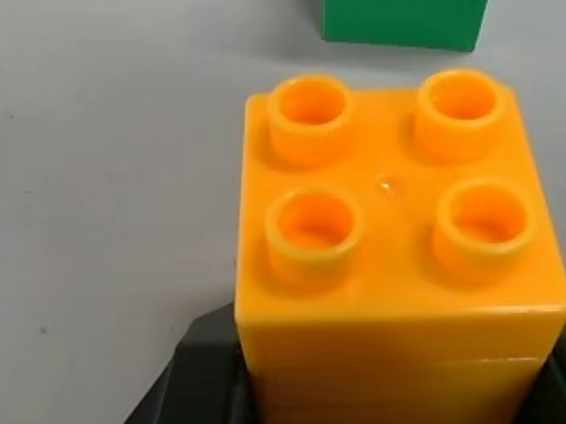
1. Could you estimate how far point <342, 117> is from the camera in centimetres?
7.9
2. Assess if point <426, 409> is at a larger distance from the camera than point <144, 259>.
no
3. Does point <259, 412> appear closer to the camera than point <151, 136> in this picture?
yes
